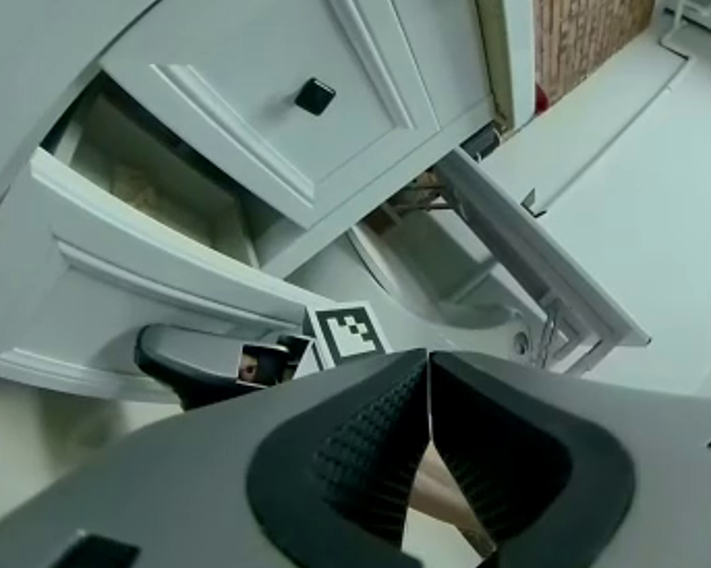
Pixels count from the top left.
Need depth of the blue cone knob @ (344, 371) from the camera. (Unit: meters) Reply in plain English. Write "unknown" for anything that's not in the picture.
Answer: unknown
